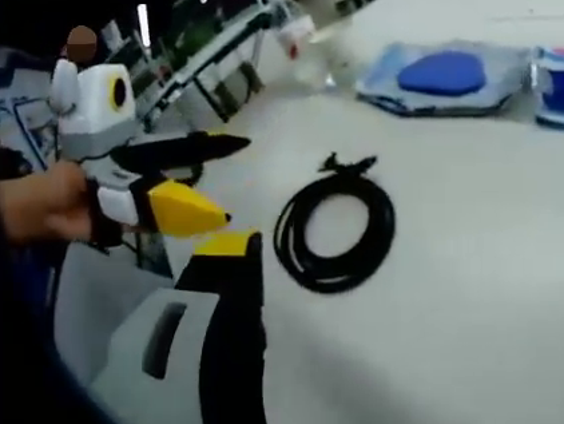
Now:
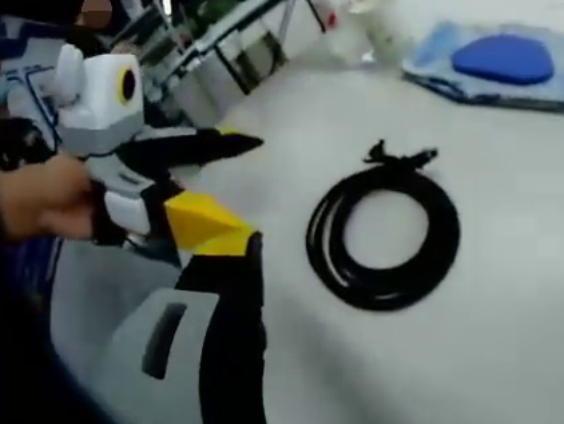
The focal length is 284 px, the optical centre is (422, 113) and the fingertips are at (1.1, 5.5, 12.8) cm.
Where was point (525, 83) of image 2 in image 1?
[459, 93]
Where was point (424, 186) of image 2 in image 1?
[367, 188]
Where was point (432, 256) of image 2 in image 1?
[370, 245]
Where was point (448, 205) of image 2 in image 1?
[386, 202]
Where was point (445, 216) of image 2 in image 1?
[382, 211]
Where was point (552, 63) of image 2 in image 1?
[484, 73]
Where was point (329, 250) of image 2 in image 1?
[293, 246]
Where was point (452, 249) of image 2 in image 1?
[387, 239]
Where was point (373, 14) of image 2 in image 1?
[330, 42]
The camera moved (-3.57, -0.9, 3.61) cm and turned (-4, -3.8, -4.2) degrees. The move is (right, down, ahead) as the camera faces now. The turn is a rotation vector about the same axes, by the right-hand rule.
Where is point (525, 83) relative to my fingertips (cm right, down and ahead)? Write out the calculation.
In image 1: (459, 93)
Lens distortion: too large to triangulate
Estimated depth ≈ 24.5 cm
Right of the camera ≈ 9.4 cm
Down from the camera ≈ -2.7 cm
From the fingertips = (right, down, depth) - fingertips = (9.4, -2.7, 24.5) - (1.1, 5.5, 12.8) = (8.3, -8.2, 11.7) cm
Would closing now pinch that exact spot? no
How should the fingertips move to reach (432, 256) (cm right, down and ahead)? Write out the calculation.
In image 1: (370, 245)
Lens distortion: too large to triangulate
Estimated depth ≈ 15.6 cm
Right of the camera ≈ 0.6 cm
Down from the camera ≈ 8.6 cm
From the fingertips = (right, down, depth) - fingertips = (0.6, 8.6, 15.6) - (1.1, 5.5, 12.8) = (-0.5, 3.1, 2.8) cm
Would closing now pinch that exact spot? no
